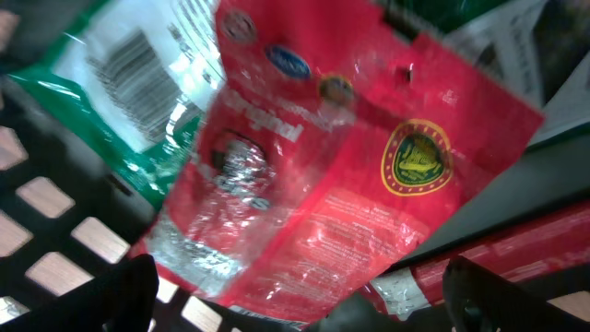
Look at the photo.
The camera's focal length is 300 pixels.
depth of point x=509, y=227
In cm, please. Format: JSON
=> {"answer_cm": 13.8}
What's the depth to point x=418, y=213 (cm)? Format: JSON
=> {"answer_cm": 11.3}
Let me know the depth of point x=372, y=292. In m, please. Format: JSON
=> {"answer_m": 0.169}
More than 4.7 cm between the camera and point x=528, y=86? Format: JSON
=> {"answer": true}
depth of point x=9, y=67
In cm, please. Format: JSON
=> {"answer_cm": 11.7}
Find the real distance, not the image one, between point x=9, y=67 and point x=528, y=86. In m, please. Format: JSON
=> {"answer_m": 0.191}
